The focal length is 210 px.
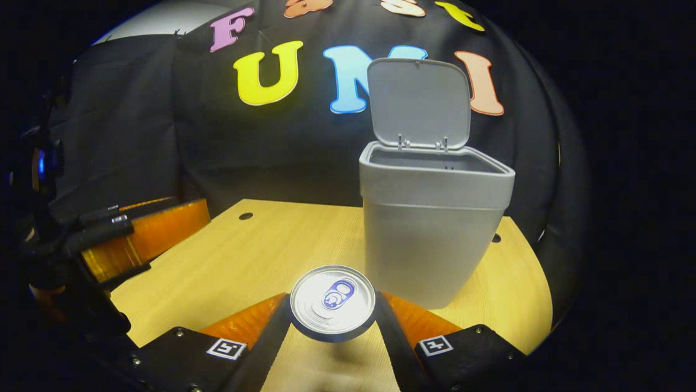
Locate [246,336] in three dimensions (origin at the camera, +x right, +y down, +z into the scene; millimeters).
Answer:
(-52, 82, 68)

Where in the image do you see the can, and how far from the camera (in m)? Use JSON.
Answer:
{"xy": [333, 302], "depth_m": 0.118}

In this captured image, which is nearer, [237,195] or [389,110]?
[389,110]

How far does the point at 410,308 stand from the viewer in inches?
4.33

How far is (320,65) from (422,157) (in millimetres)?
496

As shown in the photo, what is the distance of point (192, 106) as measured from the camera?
58.4 cm

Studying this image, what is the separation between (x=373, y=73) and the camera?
0.29m

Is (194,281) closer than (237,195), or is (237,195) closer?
(194,281)

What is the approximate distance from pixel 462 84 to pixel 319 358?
1.909ft

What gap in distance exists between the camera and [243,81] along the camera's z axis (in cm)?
55.0

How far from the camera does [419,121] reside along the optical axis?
33.5 cm

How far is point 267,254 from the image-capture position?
0.44 metres

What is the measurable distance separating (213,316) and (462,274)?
441 millimetres

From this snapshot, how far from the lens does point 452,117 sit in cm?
31.8

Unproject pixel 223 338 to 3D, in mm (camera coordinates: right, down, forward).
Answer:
(-62, 81, 60)

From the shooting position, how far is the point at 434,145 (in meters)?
0.36

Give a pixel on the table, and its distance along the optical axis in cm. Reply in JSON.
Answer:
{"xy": [238, 255], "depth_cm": 42.6}

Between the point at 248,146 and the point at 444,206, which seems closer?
the point at 444,206

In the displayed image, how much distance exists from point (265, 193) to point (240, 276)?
1.463 ft
